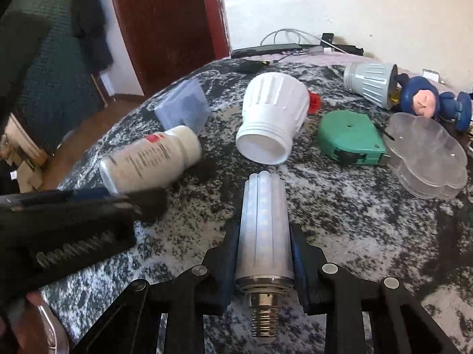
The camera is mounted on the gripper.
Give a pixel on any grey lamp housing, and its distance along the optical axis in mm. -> (371,84), 200 mm
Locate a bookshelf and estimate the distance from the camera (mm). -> No bookshelf visible
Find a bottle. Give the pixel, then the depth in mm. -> (151,159), 125 mm
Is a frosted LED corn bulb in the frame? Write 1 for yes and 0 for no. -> 1
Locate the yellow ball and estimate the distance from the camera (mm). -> Not in this picture
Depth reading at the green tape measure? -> Around 160 mm
